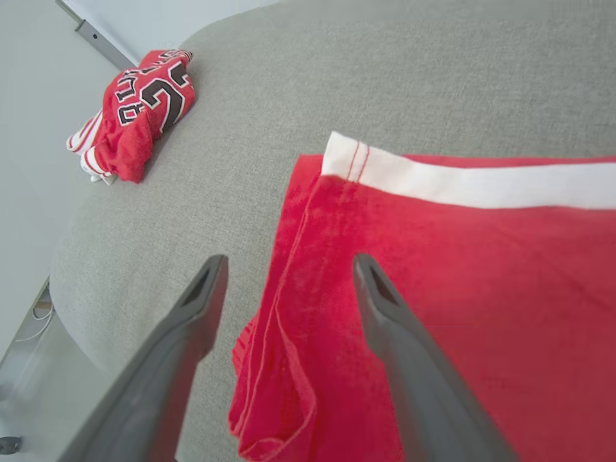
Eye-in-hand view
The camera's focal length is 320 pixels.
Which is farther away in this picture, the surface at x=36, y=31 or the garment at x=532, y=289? Checking the surface at x=36, y=31 against the garment at x=532, y=289, the farther from the camera turns out to be the surface at x=36, y=31.
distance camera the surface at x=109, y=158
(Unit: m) The distance between the lens and the surface at x=109, y=158 is 0.326 m.
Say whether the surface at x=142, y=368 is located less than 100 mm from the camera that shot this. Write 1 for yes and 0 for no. 1
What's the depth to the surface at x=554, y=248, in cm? From where the picture was taken, the surface at x=554, y=248 is about 13.5 cm away.
